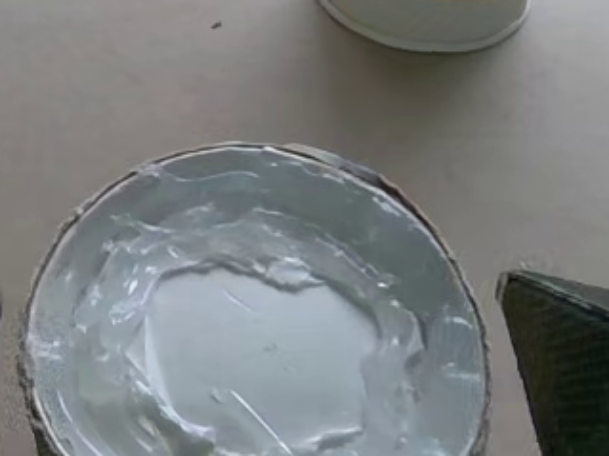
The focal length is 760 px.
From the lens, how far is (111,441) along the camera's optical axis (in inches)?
3.01

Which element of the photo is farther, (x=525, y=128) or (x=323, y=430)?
(x=525, y=128)

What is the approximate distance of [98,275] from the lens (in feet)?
0.291

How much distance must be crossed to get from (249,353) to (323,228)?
21 mm

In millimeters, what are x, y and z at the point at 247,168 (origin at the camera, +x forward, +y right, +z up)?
(99, -8, 8)

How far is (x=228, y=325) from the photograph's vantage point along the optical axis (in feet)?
0.288

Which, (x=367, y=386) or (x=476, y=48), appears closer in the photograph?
(x=367, y=386)

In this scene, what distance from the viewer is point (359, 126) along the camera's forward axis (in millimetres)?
205

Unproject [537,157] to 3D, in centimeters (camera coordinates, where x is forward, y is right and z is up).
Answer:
(20.6, 5.9, 1.8)

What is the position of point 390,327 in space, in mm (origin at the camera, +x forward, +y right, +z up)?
(91, 10, -12)

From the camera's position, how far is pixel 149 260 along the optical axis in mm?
91

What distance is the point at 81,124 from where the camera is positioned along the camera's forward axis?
0.189 meters

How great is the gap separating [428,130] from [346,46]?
0.038m

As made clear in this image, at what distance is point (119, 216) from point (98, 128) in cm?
10.4

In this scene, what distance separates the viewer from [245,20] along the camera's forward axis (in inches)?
8.82

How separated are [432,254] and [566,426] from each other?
2.4cm

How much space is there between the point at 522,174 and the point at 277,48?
0.075 metres

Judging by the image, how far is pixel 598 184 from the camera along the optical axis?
0.666 ft

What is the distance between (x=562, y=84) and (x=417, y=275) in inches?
5.86

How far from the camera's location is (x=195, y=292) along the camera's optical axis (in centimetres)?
9.0

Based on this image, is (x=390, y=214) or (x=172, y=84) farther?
(x=172, y=84)
